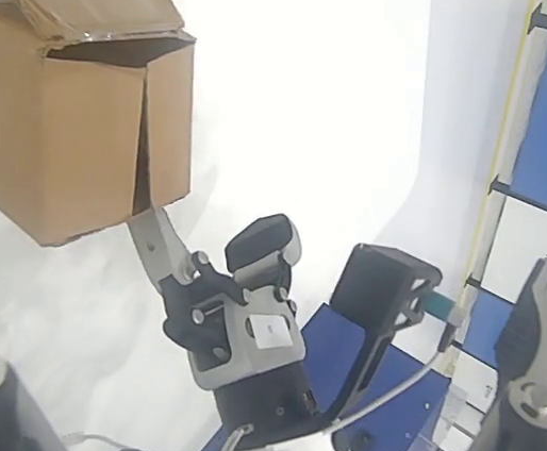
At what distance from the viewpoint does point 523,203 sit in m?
3.919

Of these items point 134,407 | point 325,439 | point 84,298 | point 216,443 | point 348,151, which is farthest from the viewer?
point 216,443

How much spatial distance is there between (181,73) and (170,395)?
14.42 inches

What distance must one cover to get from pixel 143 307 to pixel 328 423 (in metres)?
0.204

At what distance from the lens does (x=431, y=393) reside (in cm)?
69.9

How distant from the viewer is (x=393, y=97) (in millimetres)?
594

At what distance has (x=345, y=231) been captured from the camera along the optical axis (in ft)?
2.171

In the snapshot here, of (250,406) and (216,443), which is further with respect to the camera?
(216,443)

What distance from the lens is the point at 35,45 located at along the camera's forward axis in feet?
0.574

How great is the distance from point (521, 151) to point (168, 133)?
3.887 meters

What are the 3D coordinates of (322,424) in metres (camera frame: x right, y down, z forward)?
(0.025, 0.101, 0.255)

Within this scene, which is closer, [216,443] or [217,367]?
[217,367]

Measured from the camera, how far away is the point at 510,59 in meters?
3.073

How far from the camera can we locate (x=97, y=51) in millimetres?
199

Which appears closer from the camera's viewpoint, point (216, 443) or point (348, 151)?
point (348, 151)

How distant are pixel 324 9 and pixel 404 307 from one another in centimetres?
28.9

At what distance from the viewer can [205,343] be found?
0.899 feet

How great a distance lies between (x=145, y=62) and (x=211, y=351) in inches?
6.03

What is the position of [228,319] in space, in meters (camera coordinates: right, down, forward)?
(-0.025, 0.051, 0.277)

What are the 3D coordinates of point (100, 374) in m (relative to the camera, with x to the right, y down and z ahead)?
(-0.138, 0.120, 0.401)

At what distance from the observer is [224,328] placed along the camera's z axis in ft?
0.906

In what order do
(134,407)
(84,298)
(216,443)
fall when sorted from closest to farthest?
(84,298), (134,407), (216,443)
